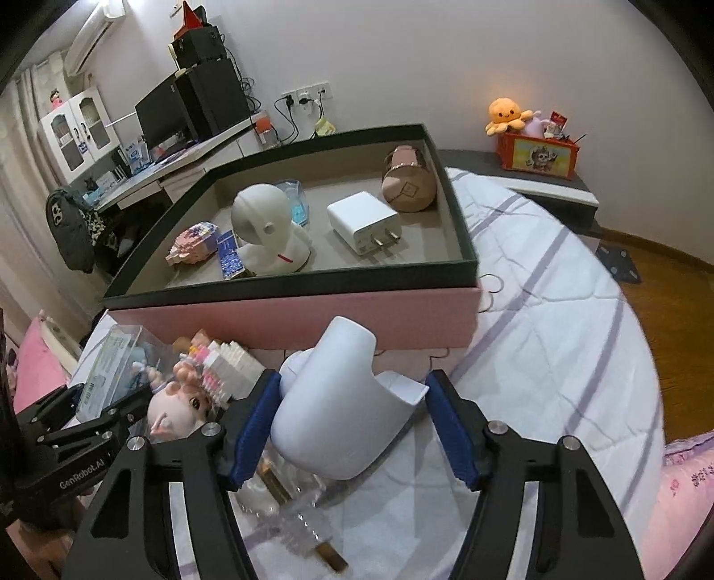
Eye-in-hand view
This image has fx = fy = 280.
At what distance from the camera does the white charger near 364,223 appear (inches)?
7.3
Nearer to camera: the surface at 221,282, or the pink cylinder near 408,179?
surface at 221,282
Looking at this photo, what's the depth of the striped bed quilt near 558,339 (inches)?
4.9
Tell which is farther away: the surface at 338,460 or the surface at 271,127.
surface at 271,127
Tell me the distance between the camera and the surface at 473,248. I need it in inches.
4.2
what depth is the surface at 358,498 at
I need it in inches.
4.0
